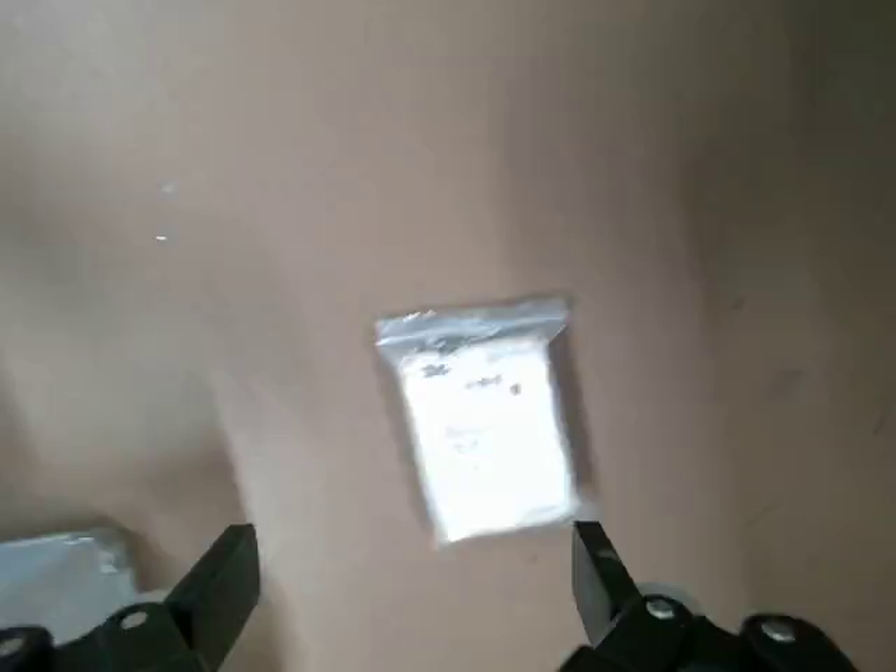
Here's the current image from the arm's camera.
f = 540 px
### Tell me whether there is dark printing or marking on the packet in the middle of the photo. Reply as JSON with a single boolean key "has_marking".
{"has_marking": true}

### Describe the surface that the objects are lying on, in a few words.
A plain brown, cardboard-like surface

### Planning a pinch grasp: is the object near (489, 415) narrower than the 6.2 cm finger gap? Write 1 for yes and 0 for no.
0

### From end to end, how long is the object near (489, 415)?
around 12 cm

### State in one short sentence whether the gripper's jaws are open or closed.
The gripper's jaws are open.

